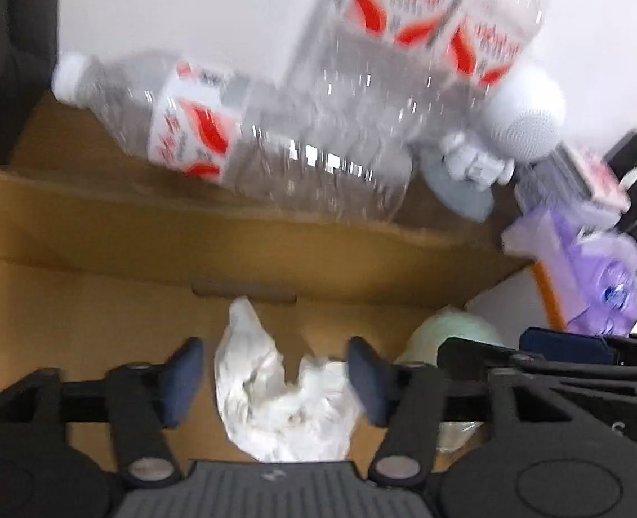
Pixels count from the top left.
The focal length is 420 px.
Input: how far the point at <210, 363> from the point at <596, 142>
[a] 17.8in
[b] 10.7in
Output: [a]
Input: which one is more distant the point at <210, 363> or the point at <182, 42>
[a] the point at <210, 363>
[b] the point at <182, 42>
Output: [b]
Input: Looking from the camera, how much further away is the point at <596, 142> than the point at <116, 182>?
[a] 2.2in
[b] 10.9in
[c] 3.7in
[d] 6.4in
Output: [d]
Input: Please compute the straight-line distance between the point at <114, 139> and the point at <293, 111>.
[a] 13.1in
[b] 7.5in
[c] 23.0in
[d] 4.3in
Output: [d]
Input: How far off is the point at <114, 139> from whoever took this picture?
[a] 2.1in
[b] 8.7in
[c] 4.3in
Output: [b]
